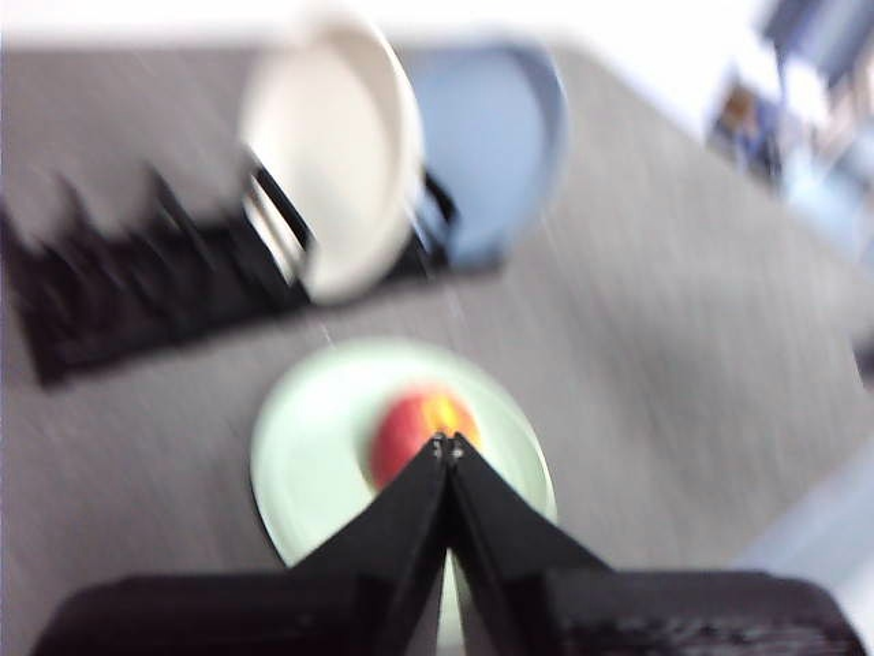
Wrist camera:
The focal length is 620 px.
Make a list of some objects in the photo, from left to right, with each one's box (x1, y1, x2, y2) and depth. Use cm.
- black dish rack: [1, 165, 449, 385]; 43.2 cm
- white plate: [240, 20, 423, 303]; 50.6 cm
- light green plate: [251, 339, 556, 646]; 43.1 cm
- red apple: [370, 388, 481, 489]; 38.4 cm
- blue plate: [407, 42, 567, 268]; 57.0 cm

